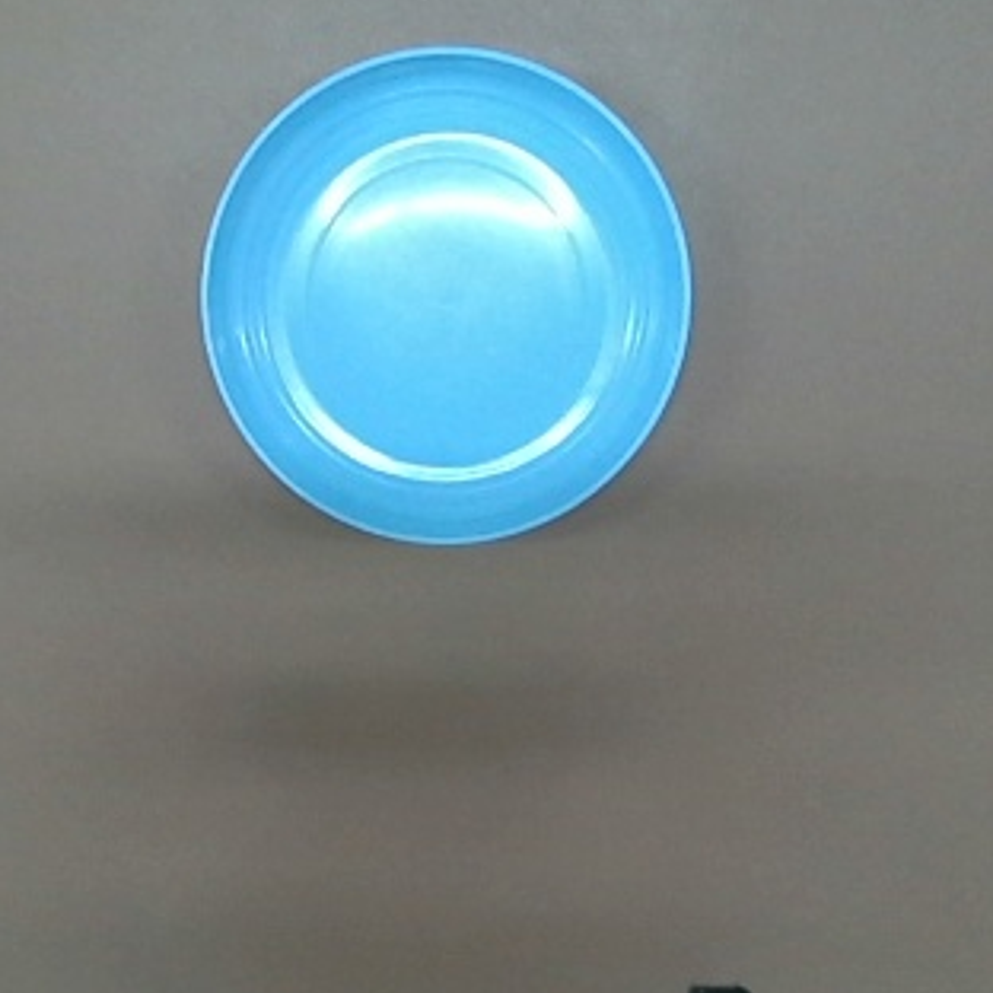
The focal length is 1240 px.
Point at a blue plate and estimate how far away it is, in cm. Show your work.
Location: (447, 265)
Endpoints: (447, 49), (447, 542)
Apparent size = 542 − 49 = 493 px
Real size ≈ 19.8 cm
Depth = focal length × real size ÷ apparent size = 1240 × 19.8 ÷ 493 = 49.8 cm
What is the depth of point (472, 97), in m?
0.49
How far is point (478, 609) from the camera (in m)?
0.55
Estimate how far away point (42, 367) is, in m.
0.53
